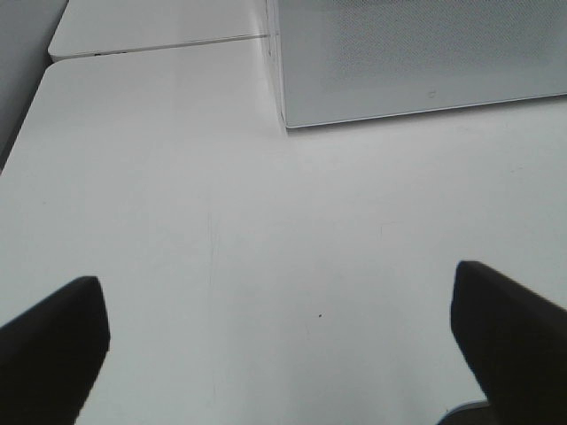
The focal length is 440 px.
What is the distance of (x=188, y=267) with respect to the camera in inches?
16.77

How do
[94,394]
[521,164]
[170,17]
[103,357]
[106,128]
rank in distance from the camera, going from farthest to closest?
[170,17], [106,128], [521,164], [94,394], [103,357]

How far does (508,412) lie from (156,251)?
0.39 metres

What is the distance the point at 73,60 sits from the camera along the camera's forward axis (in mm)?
689

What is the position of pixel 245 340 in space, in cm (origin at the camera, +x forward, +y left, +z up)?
(37.5, 3.1, -12.6)

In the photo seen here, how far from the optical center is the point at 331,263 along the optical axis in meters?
0.42

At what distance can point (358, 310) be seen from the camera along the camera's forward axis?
385 millimetres

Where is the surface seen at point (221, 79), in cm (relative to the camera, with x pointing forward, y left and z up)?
(63.1, 8.8, 16.4)

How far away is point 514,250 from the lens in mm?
414

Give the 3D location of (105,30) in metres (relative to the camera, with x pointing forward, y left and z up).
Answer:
(0.743, 0.296, 0.274)

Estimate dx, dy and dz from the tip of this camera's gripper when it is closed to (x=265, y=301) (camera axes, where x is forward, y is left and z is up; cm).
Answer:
(27.6, 1.5, -6.7)

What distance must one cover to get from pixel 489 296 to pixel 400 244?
332mm

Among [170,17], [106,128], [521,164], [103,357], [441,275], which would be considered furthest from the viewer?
[170,17]

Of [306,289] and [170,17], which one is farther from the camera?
[170,17]

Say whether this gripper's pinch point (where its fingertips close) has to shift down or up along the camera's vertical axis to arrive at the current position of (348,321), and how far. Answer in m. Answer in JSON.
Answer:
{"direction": "down", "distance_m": 0.080}

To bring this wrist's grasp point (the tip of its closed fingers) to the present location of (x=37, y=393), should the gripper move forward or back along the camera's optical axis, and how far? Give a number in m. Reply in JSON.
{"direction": "back", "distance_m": 0.031}

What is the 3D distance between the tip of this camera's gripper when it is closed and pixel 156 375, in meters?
0.29

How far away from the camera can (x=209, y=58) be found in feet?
2.19

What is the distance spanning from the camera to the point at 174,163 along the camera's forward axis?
0.52 m

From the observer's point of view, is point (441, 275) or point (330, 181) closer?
point (441, 275)

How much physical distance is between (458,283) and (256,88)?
0.53 m

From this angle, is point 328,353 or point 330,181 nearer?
point 328,353

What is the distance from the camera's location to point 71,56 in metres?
0.70

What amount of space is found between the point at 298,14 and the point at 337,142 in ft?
0.53

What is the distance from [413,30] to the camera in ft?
1.48

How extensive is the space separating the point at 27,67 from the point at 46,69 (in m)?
0.03

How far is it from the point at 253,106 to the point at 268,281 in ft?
0.87
